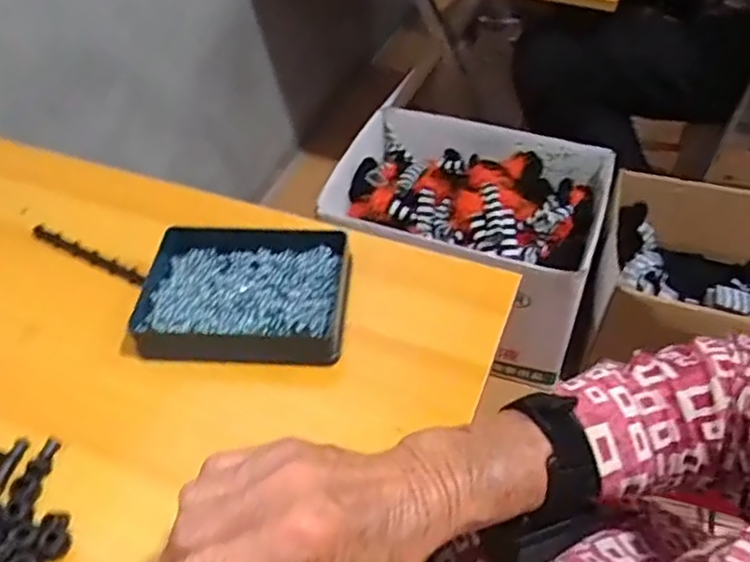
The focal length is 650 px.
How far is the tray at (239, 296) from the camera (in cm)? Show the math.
Opposite edges: (139, 291), (348, 298)
True span ≈ 15.8 cm
Span in the image = √((348 − 139)² + (298 − 291)²) = 209 px
Distance from the camera = focal length × true span ÷ span in the image = 650 × 15.8 ÷ 209 = 49.1 cm
